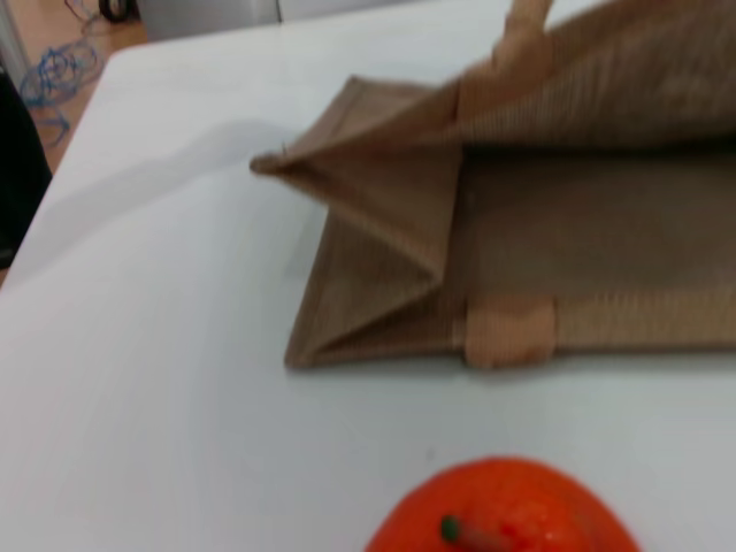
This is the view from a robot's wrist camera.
- the spot at (x=712, y=515) camera distance: 25.8 cm
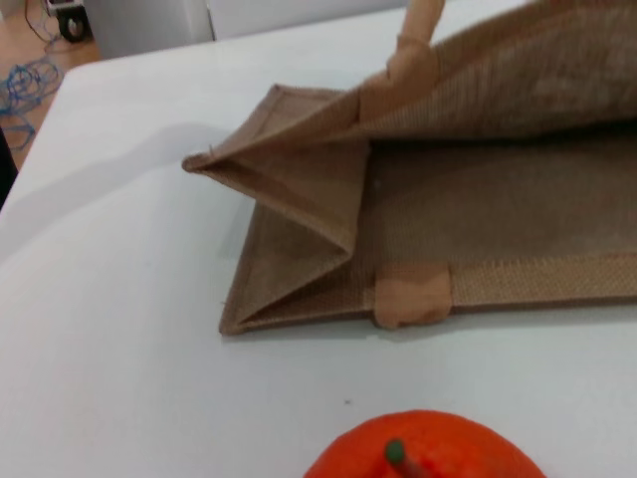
- the spot at (x=478, y=368) camera distance: 29.8 cm
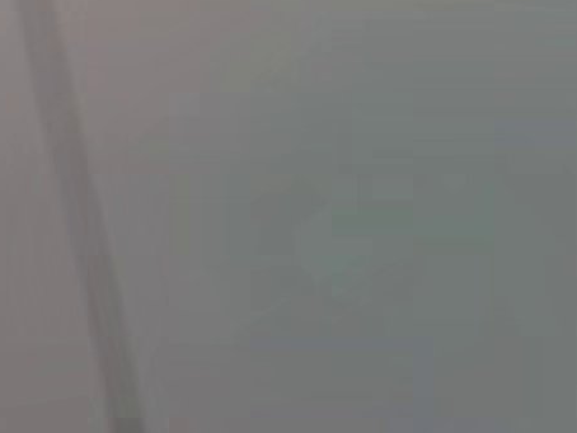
- the spot at (x=333, y=95) camera distance: 34.2 cm
